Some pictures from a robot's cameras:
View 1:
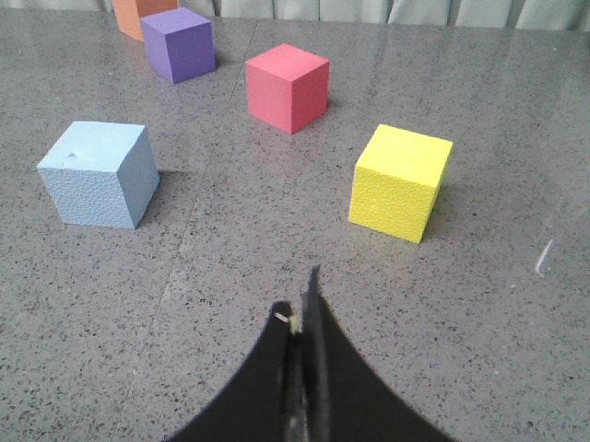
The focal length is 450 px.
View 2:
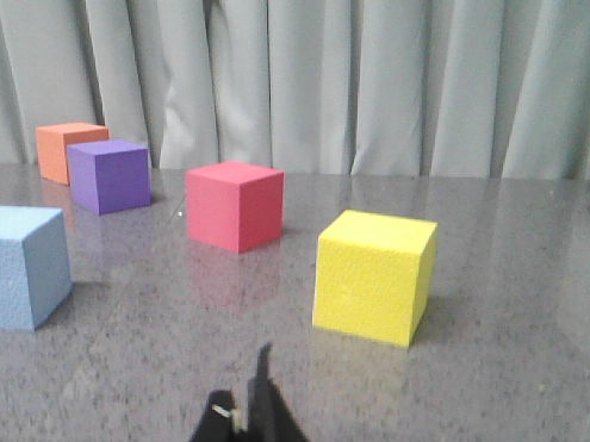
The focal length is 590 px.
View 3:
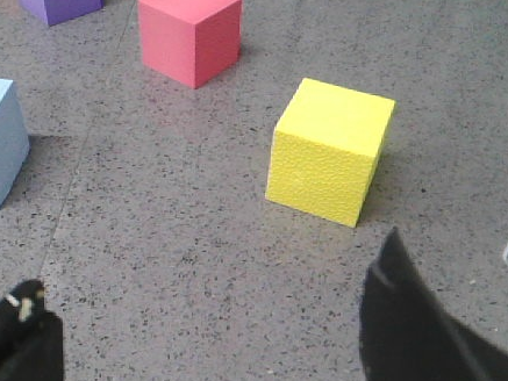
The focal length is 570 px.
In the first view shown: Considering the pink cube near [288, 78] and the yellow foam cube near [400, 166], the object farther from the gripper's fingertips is the pink cube.
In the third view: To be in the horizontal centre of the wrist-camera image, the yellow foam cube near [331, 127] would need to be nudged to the left.
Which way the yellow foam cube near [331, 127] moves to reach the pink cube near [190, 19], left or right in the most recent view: left.
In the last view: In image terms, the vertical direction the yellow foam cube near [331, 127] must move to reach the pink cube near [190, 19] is up.
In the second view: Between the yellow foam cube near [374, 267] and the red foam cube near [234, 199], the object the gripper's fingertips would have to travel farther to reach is the red foam cube.
